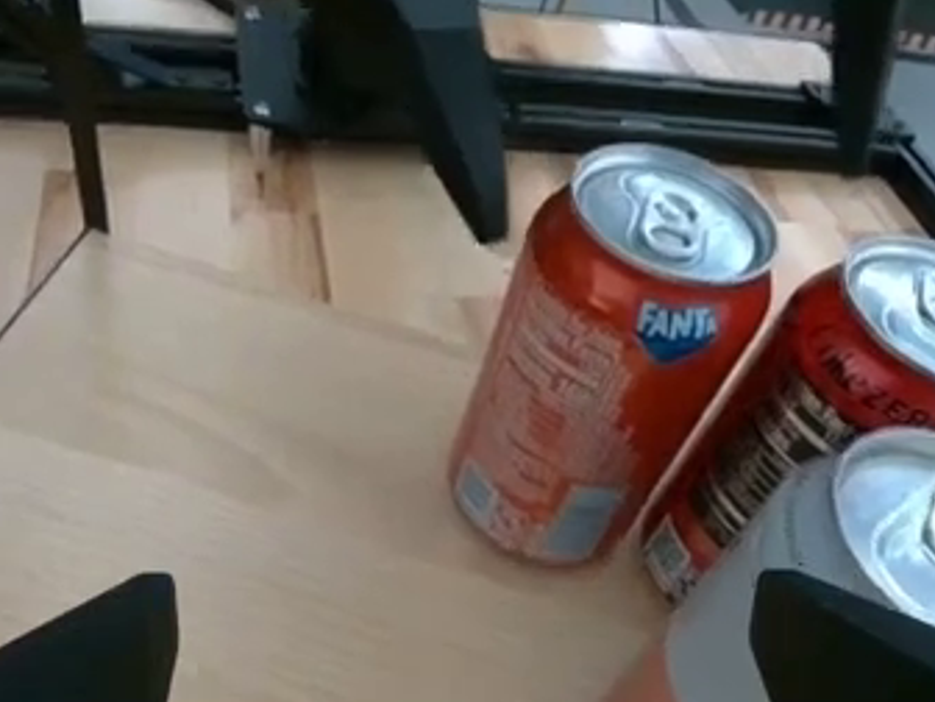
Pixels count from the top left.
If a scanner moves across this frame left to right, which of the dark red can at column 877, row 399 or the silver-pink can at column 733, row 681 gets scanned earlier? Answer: The silver-pink can
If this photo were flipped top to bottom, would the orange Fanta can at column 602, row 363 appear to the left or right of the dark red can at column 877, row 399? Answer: Left
